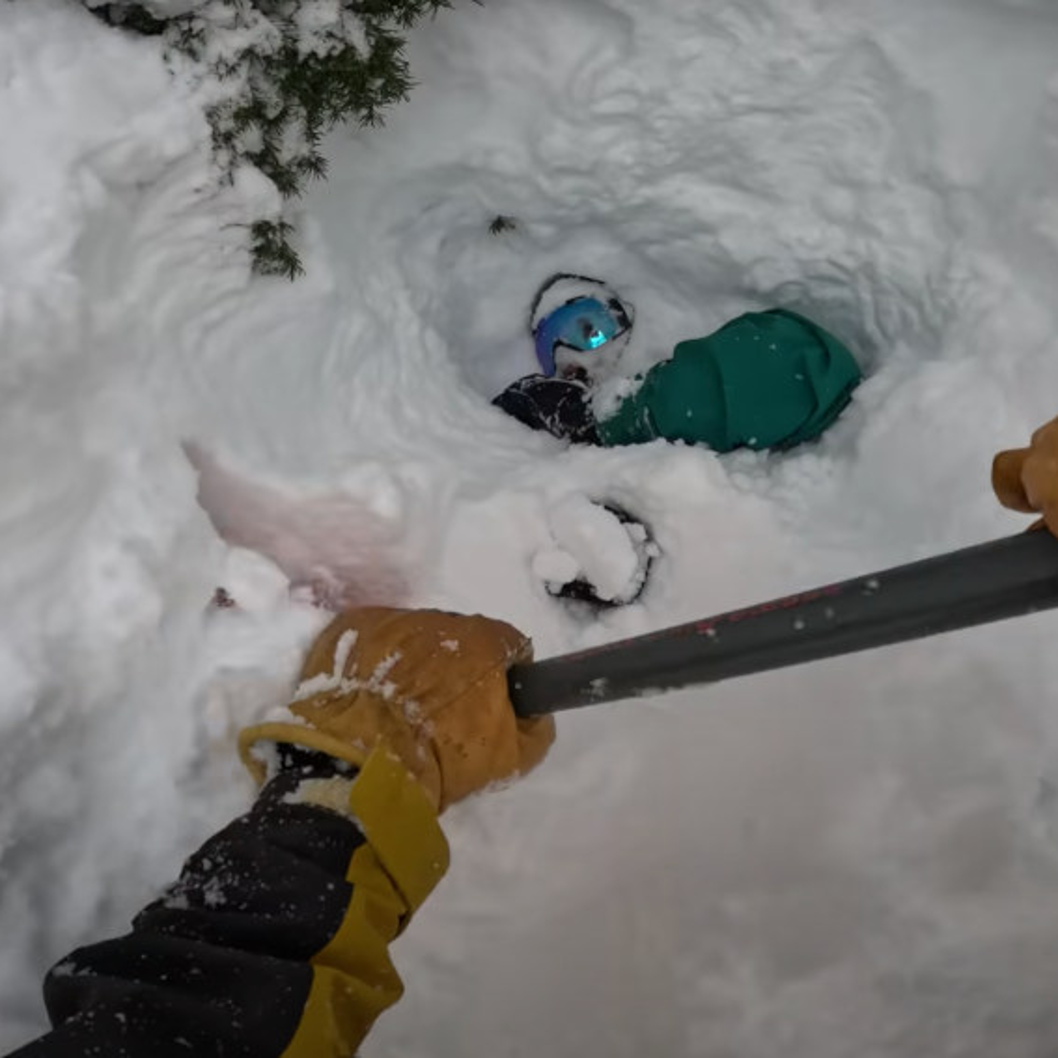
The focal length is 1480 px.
Seen from the camera, the shovel lies at a depth of 21.8 inches.
The tan work glove at pixel (413, 698) is at a depth of 28.2 inches.
Between the surface at (221, 409) and the surface at (556, 125), the one closer to the camera is the surface at (221, 409).
